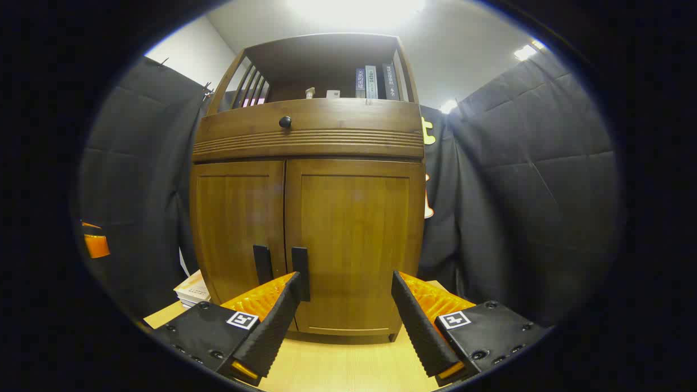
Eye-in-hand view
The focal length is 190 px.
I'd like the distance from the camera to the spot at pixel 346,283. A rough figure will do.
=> Roughly 0.34 meters
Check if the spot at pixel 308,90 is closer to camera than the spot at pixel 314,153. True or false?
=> False
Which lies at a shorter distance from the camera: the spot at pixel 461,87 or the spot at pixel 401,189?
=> The spot at pixel 401,189
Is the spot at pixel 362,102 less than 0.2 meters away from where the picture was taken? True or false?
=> False
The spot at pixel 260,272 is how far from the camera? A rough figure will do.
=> Roughly 0.31 meters
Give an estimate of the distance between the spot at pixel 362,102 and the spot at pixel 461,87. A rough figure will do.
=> Roughly 1.24 meters
